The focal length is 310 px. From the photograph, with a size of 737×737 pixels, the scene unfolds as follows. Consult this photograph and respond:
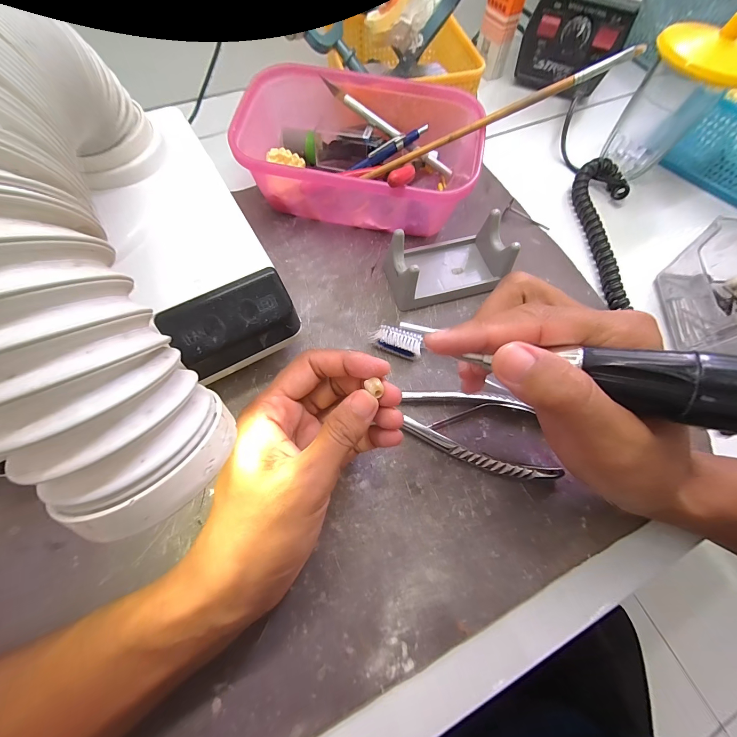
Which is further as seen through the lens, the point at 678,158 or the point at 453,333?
the point at 678,158

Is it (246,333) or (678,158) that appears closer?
(246,333)

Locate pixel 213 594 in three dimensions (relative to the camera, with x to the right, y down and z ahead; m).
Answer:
(-0.064, 0.092, 0.128)

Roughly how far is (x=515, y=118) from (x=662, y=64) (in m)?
0.18

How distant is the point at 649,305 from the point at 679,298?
0.063 feet

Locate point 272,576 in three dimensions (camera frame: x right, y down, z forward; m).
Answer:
(-0.041, 0.088, 0.133)

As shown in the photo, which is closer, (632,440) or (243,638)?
(632,440)

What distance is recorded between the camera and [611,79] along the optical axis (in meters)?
0.40

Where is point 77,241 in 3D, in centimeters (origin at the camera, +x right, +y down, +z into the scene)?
(-8.6, -3.7, 9.3)

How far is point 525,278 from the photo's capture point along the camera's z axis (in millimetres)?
148

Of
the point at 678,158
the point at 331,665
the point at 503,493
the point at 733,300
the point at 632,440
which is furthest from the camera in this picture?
the point at 678,158

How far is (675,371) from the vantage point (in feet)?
0.34

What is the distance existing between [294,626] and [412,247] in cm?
29.3

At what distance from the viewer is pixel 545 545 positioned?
199 millimetres

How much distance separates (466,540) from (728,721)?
1176mm

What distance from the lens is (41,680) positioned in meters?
0.12

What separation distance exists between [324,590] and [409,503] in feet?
0.23

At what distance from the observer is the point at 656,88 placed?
278 mm

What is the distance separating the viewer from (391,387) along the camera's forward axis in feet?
0.56

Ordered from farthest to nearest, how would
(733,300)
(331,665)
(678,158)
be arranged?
1. (678,158)
2. (733,300)
3. (331,665)

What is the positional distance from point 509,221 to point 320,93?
20.8 cm

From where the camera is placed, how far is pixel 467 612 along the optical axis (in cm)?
18.4

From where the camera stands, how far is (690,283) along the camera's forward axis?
0.27 metres
